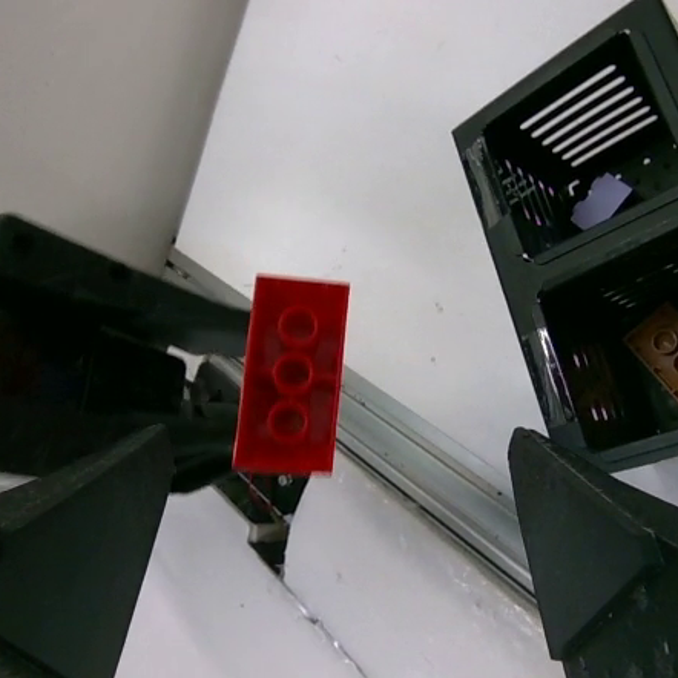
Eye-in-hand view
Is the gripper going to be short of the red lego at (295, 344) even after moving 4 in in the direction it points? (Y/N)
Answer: N
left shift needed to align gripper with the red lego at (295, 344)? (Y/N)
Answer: Y
